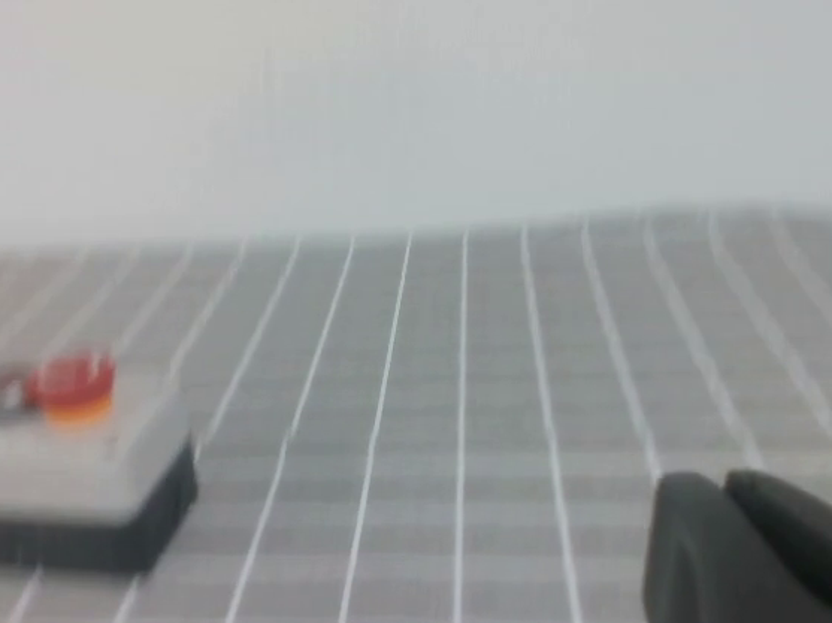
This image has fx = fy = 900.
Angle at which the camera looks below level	24 degrees
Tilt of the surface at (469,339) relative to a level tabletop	0 degrees
